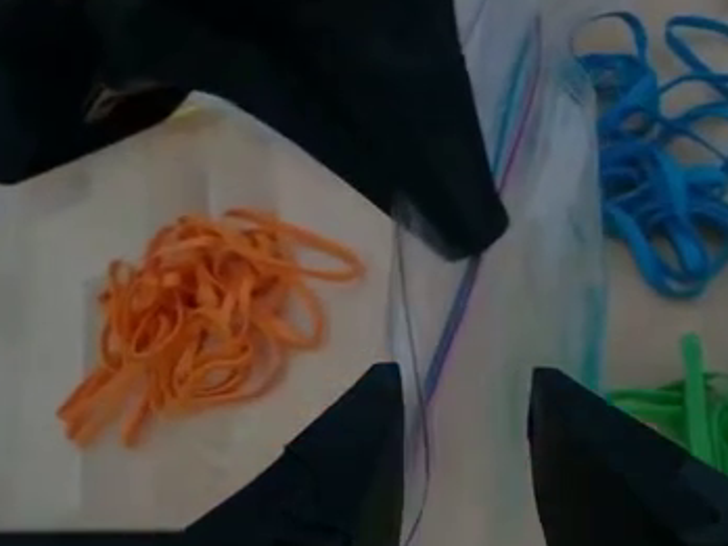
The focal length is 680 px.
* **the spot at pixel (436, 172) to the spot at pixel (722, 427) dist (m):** 0.17
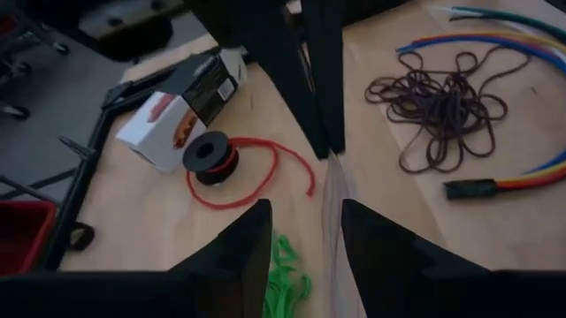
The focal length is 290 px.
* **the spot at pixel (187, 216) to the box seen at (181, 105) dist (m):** 0.16
